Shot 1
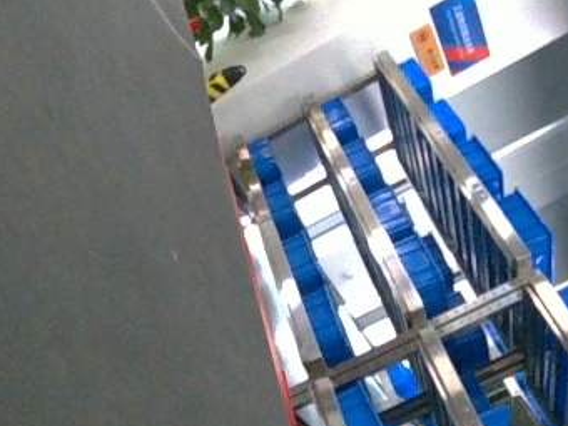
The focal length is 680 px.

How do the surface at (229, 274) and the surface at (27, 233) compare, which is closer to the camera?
the surface at (27, 233)
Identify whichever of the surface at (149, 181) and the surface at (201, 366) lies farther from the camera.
the surface at (149, 181)
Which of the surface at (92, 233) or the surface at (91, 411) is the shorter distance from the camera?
the surface at (91, 411)
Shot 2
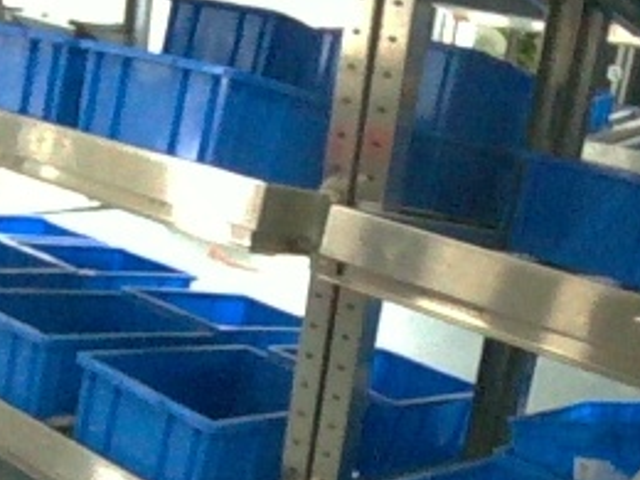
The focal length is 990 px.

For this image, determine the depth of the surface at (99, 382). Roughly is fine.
145 cm
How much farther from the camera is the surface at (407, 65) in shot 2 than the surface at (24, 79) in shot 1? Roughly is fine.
83 cm
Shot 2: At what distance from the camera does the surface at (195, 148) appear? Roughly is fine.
135 cm
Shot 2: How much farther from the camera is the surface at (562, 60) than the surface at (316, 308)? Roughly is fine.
31 cm
